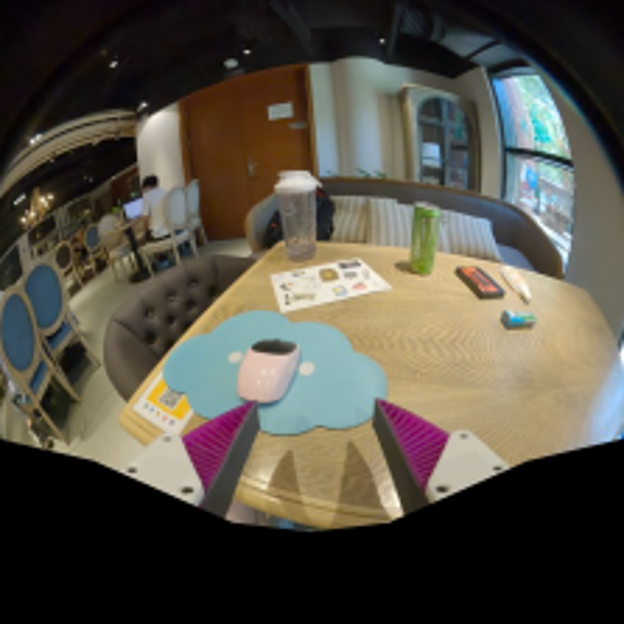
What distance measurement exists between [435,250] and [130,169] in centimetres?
725.1

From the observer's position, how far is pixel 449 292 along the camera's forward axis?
1.430 ft

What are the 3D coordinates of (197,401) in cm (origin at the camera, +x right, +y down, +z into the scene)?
(-14.5, 11.4, 27.1)

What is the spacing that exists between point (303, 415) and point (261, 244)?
3.942 ft

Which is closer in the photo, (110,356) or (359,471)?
(359,471)

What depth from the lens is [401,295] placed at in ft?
1.429

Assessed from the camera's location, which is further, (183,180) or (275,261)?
(183,180)

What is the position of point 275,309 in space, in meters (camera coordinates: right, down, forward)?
(-0.064, -0.005, 0.428)

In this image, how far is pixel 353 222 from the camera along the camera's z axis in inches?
51.30

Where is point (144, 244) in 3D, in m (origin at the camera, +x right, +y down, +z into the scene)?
(-1.890, -0.753, 2.198)

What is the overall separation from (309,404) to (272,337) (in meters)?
0.133

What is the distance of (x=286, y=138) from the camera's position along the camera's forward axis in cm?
242.0

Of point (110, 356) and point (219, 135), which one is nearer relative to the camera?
point (110, 356)

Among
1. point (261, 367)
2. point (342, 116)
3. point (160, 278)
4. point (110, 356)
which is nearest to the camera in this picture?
point (261, 367)

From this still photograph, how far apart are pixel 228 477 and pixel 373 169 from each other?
2945 millimetres

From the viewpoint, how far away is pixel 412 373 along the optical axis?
28.7cm

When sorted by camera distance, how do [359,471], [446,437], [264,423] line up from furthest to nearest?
[264,423]
[359,471]
[446,437]

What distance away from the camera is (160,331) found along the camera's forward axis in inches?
25.41

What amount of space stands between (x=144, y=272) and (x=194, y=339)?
2.714 meters

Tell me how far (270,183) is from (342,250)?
266.3 cm

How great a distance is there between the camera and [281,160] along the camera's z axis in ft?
8.512

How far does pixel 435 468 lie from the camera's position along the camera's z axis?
72 mm

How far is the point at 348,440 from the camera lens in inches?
8.87
